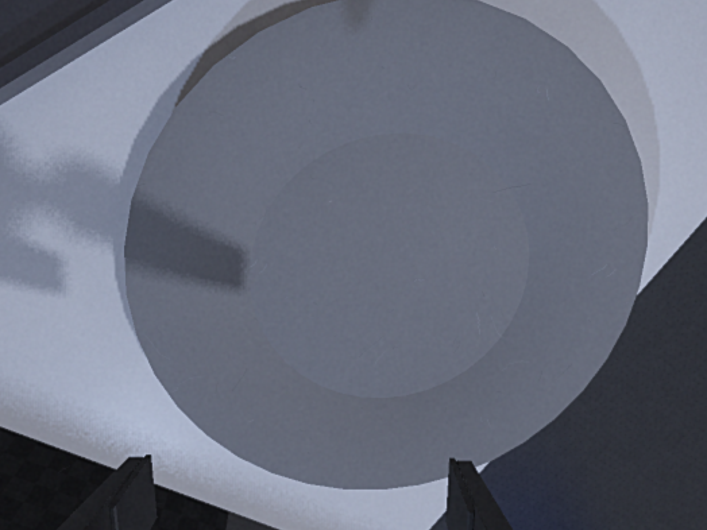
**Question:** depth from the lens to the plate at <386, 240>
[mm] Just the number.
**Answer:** 199

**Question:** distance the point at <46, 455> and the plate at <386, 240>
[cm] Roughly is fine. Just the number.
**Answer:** 57

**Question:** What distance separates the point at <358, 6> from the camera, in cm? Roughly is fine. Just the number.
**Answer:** 16

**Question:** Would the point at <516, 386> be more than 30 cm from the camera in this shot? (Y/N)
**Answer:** N

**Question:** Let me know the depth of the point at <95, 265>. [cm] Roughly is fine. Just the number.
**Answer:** 19

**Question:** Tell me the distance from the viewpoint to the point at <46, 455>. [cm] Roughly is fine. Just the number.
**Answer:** 54

